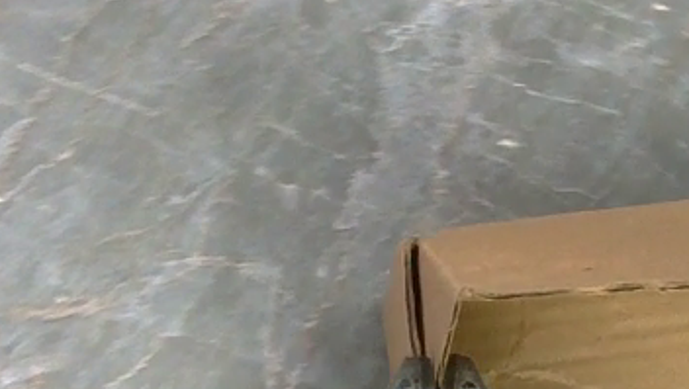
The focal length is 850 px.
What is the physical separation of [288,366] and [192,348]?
2.8 cm

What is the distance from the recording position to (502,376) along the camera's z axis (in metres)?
0.15

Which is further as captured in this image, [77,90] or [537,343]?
[77,90]

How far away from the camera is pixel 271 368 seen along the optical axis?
0.807 feet

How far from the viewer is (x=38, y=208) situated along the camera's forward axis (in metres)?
0.26

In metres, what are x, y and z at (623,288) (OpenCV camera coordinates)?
(0.049, 0.016, 0.143)

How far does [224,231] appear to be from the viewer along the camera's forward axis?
0.26 metres

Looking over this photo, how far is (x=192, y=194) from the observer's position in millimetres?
262

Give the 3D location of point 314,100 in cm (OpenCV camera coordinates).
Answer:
(-0.9, -2.9, 27.1)

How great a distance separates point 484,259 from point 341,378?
0.10 m

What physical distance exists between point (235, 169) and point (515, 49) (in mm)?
97

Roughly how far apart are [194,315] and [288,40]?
9.2 cm

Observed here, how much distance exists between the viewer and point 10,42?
0.28 meters

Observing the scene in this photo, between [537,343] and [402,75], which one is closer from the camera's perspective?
[537,343]

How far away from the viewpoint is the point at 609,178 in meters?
0.26

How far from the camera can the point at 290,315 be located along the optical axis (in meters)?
0.25

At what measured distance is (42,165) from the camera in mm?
266

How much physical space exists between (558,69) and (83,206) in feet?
0.50

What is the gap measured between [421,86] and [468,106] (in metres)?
0.02

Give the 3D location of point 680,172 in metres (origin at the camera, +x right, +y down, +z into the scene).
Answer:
(0.108, -0.007, 0.262)
